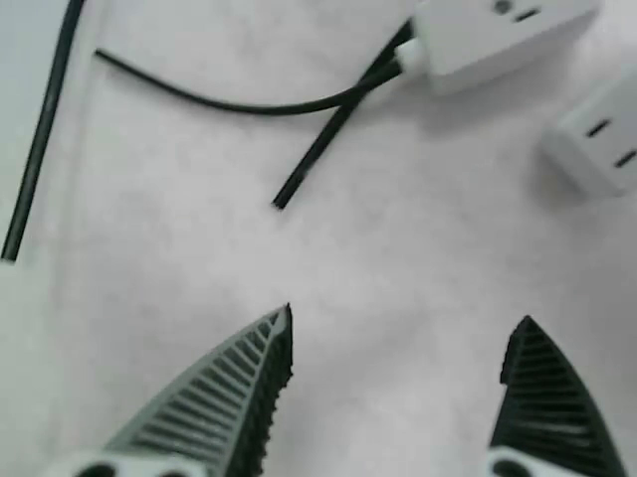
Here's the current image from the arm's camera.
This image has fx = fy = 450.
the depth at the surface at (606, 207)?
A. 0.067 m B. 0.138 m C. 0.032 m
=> B
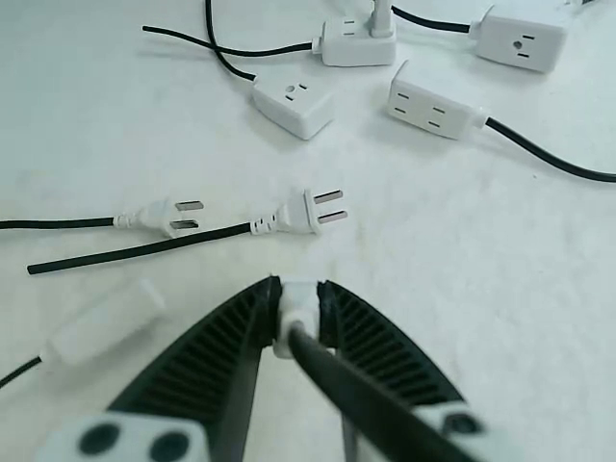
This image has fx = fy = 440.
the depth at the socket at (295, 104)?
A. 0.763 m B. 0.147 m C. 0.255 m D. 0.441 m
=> C
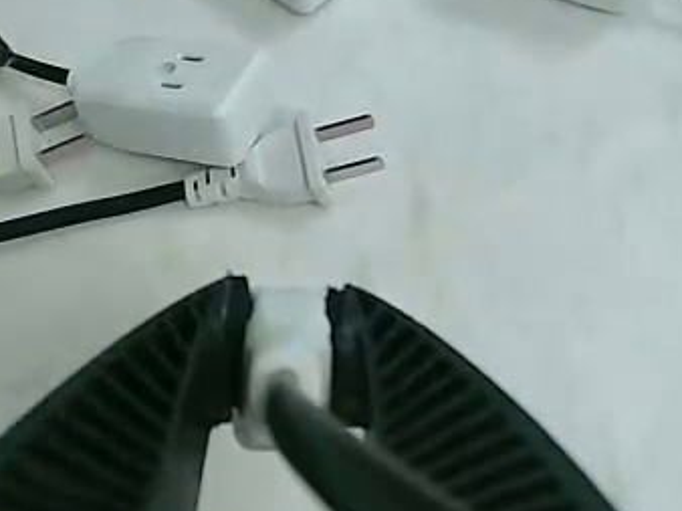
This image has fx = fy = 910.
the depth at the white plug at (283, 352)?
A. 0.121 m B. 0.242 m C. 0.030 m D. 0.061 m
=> A
